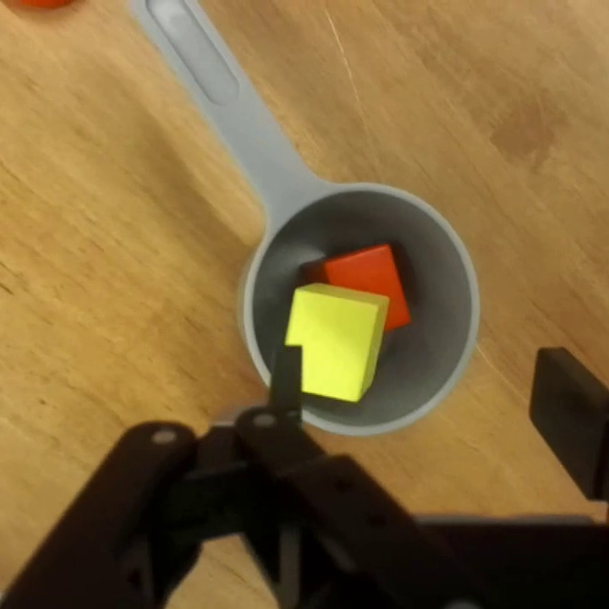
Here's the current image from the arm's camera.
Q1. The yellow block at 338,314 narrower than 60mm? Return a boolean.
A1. true

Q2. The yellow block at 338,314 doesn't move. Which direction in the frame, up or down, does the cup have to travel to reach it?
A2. down

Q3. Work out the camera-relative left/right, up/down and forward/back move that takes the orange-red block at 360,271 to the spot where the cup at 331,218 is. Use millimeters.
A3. left 11mm, up 21mm, back 0mm

